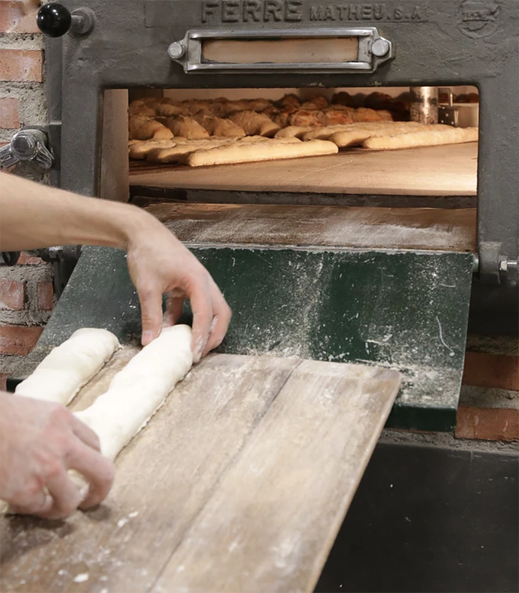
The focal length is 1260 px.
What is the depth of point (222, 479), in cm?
139.0
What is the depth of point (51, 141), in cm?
188.3
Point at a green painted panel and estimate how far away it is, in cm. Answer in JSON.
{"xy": [312, 314], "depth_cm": 164.7}
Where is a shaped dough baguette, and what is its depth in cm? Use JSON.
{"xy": [259, 152], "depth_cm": 251.2}
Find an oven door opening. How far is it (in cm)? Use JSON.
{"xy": [344, 172], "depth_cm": 232.3}
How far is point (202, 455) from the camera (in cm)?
142.1
